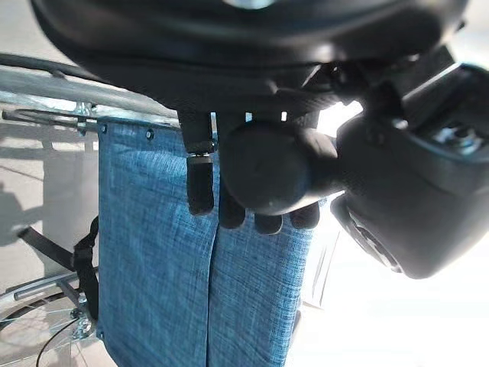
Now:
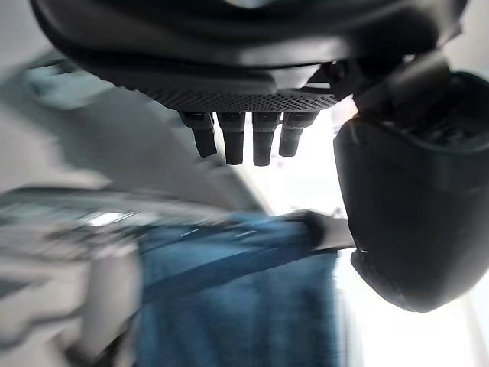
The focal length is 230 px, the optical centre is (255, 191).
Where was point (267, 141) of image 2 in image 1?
moved
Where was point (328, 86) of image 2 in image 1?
on the gripper
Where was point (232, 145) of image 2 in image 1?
on the gripper
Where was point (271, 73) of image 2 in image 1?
on the gripper
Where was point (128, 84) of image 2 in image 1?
on the gripper
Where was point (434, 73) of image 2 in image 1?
on the gripper
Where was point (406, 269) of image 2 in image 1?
on the gripper
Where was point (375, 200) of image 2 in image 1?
on the gripper
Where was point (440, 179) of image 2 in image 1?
on the gripper
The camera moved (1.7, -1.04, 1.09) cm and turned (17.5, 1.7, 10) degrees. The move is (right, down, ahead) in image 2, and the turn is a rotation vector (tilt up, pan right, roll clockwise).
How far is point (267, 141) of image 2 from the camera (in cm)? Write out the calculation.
Same point in image 1: it moved, so can't triangulate
Depth by eye ~ 16.2 cm
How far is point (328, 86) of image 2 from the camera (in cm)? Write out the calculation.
Same point in image 1: it moves with the camera, so can't triangulate
Depth by eye ~ 7.0 cm
